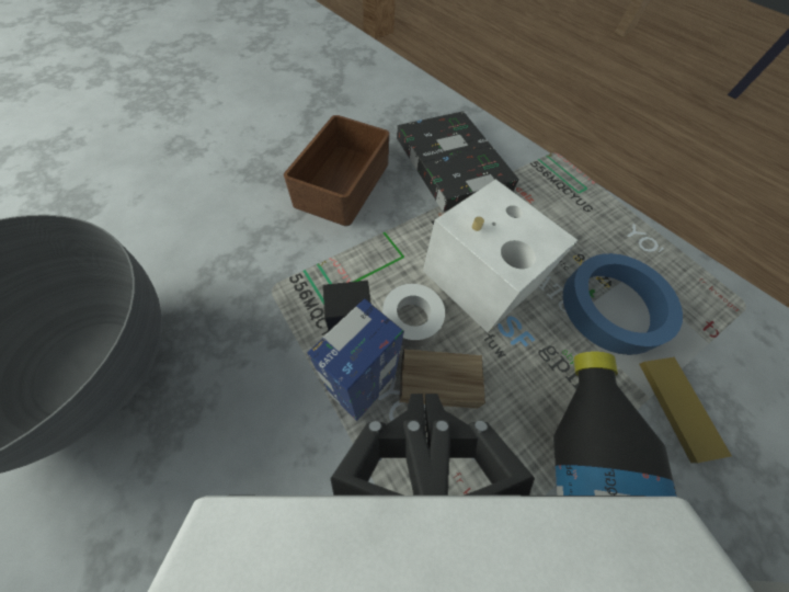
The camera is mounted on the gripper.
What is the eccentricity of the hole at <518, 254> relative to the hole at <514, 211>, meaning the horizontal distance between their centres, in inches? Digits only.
1.8
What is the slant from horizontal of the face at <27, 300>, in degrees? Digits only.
55
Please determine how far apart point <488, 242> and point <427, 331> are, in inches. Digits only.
3.6
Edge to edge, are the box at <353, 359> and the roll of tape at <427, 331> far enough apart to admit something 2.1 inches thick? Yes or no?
no
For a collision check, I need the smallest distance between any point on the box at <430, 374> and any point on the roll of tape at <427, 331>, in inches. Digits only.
0.4
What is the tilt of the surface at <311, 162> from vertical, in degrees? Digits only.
0
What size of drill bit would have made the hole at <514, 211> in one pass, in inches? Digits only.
0.6
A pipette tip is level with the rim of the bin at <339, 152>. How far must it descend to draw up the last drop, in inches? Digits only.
1.6
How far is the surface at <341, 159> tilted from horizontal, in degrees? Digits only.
0
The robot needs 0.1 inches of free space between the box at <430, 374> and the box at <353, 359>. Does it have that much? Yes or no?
yes
